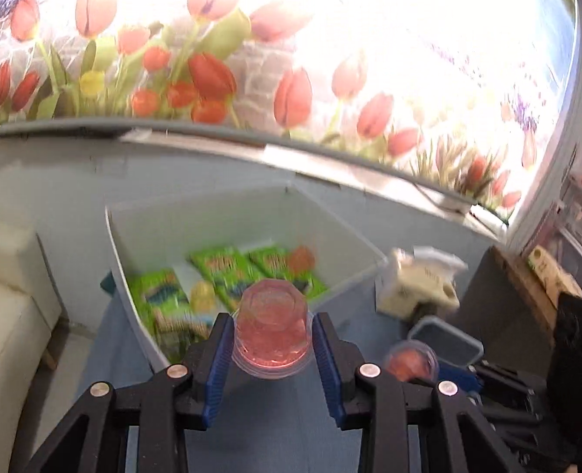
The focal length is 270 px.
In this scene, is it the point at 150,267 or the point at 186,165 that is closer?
the point at 150,267

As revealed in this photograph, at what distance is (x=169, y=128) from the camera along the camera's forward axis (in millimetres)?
358

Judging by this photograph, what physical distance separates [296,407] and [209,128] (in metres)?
0.398

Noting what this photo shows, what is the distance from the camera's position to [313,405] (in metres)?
0.258

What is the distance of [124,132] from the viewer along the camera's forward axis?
0.399 meters

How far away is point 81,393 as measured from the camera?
6.90 inches

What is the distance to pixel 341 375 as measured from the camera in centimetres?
7.4

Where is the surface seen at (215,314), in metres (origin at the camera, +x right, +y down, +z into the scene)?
(-0.093, 0.095, 0.309)

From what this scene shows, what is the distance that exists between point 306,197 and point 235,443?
0.344 meters

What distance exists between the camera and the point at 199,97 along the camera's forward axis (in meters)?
0.347

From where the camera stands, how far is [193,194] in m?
0.317

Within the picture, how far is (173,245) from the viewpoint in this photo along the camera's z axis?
0.330m

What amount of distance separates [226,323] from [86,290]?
738mm

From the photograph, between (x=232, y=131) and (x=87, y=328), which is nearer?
(x=232, y=131)

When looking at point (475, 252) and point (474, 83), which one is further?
point (475, 252)

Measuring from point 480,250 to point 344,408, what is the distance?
766 mm

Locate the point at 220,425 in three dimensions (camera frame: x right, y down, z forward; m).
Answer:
(-0.067, 0.187, 0.211)

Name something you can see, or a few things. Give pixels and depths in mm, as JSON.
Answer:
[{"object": "blue table", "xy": [270, 437], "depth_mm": 215}, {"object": "yellow jelly cup", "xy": [203, 296], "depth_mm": 310}, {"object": "pink jelly cup", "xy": [272, 326], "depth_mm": 112}, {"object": "white box", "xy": [140, 250], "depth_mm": 296}, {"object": "grey lidded container", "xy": [446, 339], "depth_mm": 341}, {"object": "cream tissue box", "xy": [418, 285], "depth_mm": 382}]
